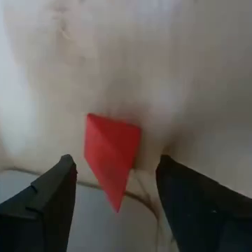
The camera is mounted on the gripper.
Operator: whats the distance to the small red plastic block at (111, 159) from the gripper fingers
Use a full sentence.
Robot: The small red plastic block at (111, 159) is located 0.6 cm from the end effector's fingertips.
